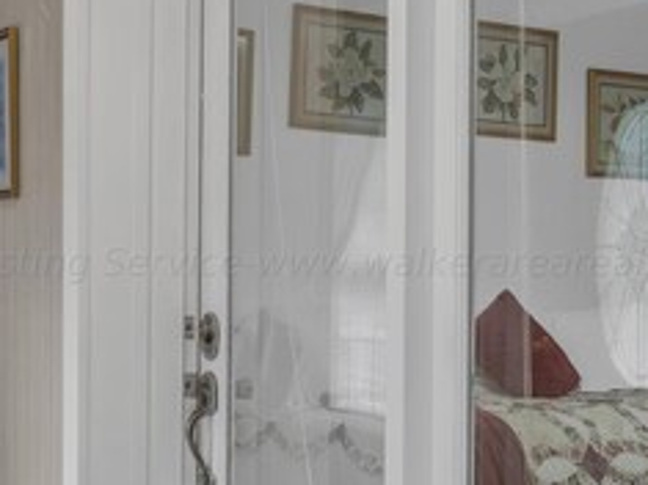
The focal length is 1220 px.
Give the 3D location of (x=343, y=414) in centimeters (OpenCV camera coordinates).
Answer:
(3, 35, 249)

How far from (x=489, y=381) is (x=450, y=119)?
443 millimetres

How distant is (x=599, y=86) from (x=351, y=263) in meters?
0.71

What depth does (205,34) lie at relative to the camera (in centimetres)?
292

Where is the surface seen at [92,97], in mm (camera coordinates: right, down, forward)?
(-533, -336, 2772)

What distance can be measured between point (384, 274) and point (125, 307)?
2.47ft

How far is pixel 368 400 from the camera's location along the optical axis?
242 cm

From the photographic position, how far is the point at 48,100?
301 centimetres

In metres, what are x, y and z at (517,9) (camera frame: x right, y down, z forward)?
(0.30, -0.37, 2.05)

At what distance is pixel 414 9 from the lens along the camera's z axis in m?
2.14

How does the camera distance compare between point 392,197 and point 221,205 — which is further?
point 221,205

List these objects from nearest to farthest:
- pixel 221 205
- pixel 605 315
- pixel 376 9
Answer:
pixel 605 315 → pixel 376 9 → pixel 221 205

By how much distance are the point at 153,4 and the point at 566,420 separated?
146 centimetres

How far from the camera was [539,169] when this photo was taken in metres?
2.00

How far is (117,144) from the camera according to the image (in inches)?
111

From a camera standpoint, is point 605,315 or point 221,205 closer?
point 605,315

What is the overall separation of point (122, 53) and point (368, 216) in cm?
79

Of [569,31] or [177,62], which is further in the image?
[177,62]

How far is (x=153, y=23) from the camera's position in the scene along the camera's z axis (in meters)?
2.88

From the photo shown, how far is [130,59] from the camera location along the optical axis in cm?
283

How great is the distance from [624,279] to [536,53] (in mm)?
397

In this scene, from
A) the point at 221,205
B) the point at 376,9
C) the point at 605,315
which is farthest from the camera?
the point at 221,205

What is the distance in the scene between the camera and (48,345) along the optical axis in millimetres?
3001
